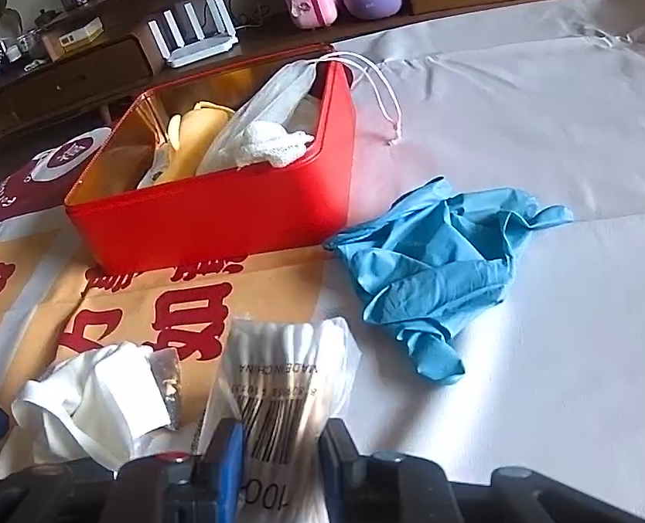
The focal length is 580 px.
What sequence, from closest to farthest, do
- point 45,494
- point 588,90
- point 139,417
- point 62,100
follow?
point 45,494 < point 139,417 < point 588,90 < point 62,100

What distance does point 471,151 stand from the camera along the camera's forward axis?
1.275 feet

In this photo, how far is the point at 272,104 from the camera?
0.369m

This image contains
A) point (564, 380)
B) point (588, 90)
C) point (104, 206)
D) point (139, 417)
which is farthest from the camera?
point (588, 90)

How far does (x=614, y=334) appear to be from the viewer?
243 mm

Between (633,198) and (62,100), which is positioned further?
(62,100)

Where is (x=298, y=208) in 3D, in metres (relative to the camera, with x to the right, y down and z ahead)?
(-0.014, -0.031, 0.336)

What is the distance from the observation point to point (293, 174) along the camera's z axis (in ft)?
1.051

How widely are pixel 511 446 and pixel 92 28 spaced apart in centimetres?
191.7

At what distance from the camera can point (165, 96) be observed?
489 mm

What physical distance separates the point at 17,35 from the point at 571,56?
2.191 metres

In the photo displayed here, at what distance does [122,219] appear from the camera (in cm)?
35.1

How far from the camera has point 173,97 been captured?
0.491m

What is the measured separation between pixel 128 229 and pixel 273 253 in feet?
0.311

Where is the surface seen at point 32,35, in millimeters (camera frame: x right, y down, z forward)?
(-1052, -856, 1826)

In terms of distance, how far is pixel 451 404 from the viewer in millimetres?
241

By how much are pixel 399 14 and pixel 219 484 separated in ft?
5.593

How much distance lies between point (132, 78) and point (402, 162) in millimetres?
1610

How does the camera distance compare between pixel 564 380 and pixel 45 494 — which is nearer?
pixel 45 494

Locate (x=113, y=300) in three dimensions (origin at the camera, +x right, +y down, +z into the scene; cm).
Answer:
(-13.8, 2.5, 36.3)

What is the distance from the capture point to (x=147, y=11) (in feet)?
5.682

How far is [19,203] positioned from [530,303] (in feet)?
1.667

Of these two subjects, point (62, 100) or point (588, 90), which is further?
point (62, 100)
